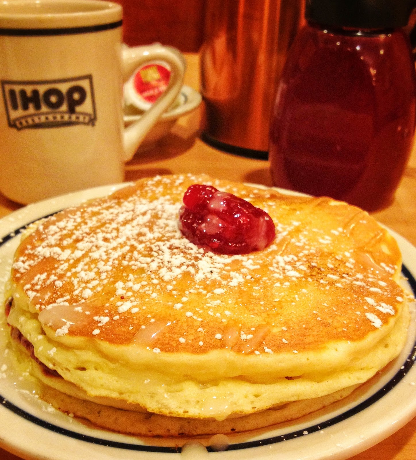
depth at the small white dish @ 166,118 (mm) = 404
farther target (the top pancake @ 204,288, the red foil lid on creamer @ 147,84) = red foil lid on creamer
depth to pixel 31,255 (mm) = 264
which farther the bottom pancake @ 182,424 vs the mug handle @ 162,101 = mug handle
pixel 109,390 depth value (mm) = 225
the red jelly dollop @ 224,222 depth estimate (mm) = 261
pixel 317,256 camera distance (mm) = 263
